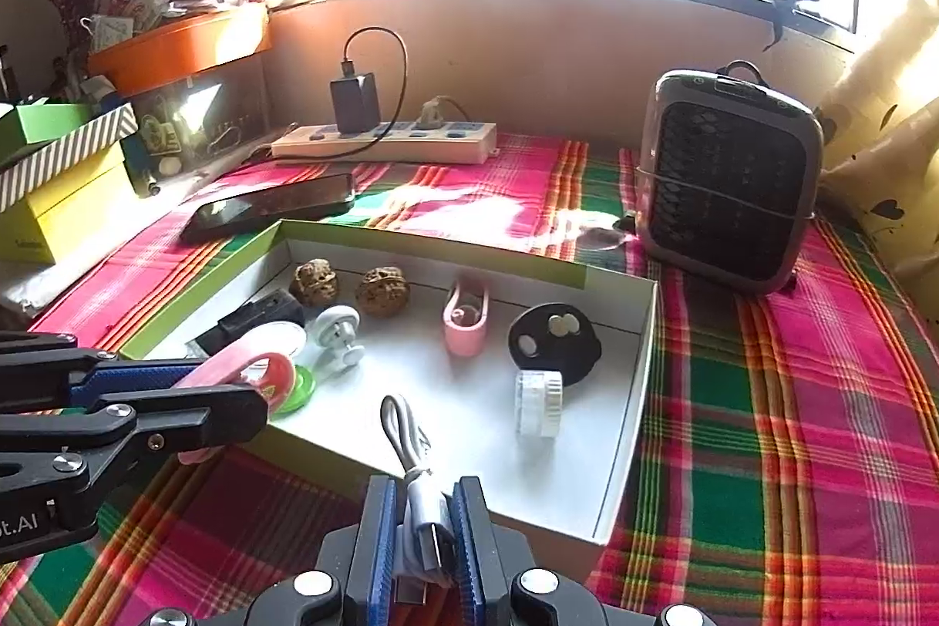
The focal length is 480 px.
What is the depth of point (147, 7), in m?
0.397
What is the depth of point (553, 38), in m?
0.439
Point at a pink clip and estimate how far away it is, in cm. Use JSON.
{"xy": [462, 315], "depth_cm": 23.7}
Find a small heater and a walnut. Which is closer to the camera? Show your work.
Small heater: pixel (732, 151), depth ~ 20.7 cm
Walnut: pixel (381, 291), depth ~ 25.1 cm
Comparison: 20.7 < 25.1
Closer: small heater
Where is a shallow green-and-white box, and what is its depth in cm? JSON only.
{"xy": [560, 489], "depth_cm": 17.8}
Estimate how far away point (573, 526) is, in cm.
16.5
